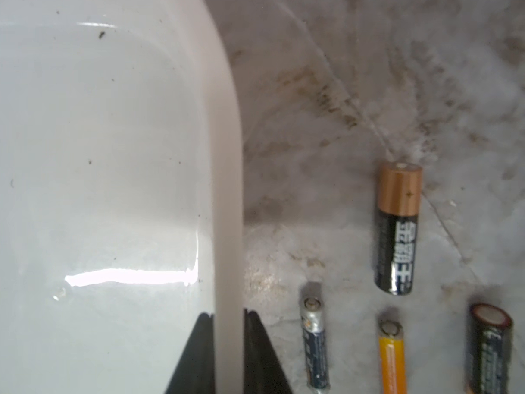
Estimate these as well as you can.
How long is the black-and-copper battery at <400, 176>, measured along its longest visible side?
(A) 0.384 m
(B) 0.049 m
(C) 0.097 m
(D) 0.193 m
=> (B)
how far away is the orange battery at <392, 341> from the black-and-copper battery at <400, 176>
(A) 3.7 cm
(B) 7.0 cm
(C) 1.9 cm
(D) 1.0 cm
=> (B)
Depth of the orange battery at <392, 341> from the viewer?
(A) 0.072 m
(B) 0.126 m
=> (B)
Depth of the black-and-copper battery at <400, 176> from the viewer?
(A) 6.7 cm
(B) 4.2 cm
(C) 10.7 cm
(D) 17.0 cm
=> (C)
